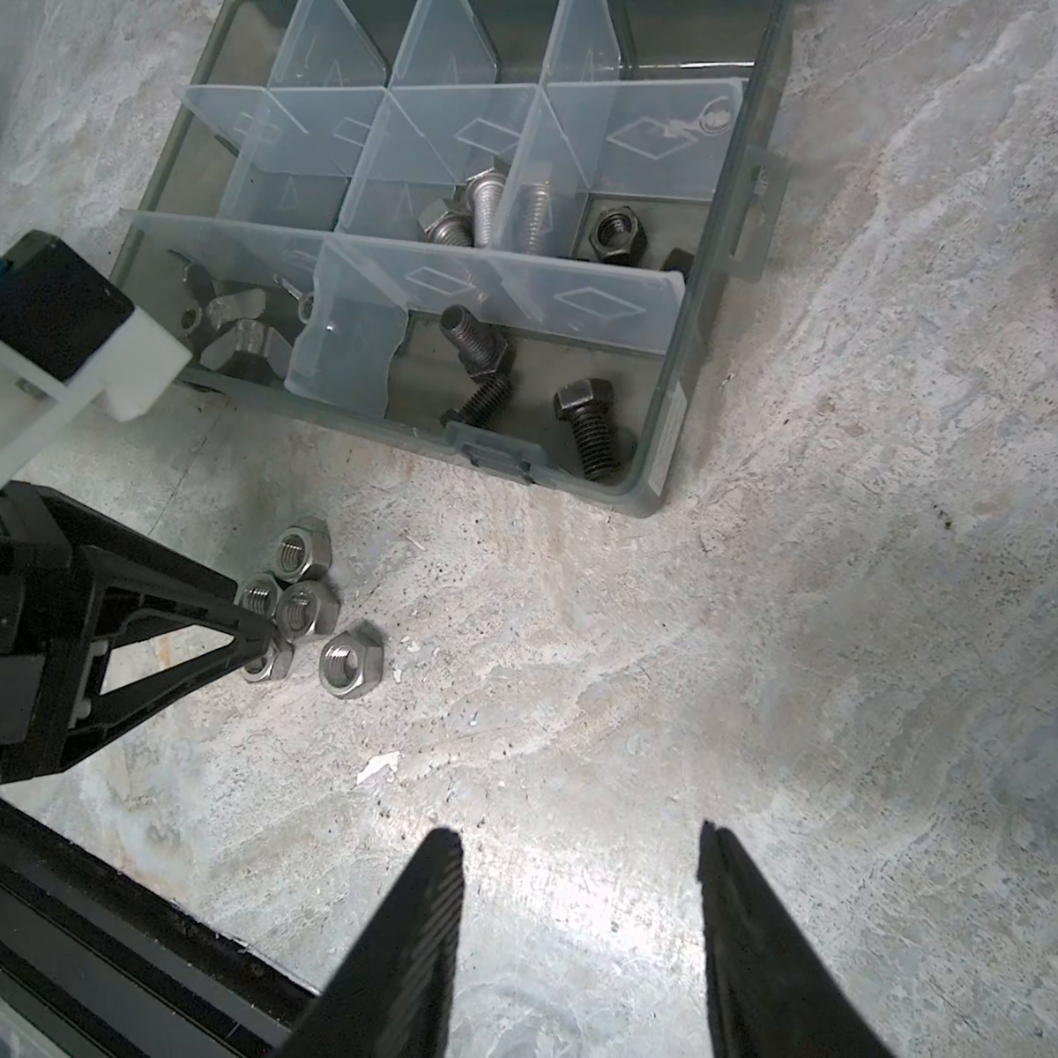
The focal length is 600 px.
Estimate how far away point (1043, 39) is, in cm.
21.7
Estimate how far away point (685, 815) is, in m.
0.204
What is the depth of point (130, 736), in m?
0.298
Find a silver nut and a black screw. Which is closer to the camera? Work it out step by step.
Silver nut: at (300, 560), depth ≈ 27.7 cm
Black screw: at (482, 346), depth ≈ 25.1 cm
Compare the depths: 25.1 < 27.7
Closer: black screw
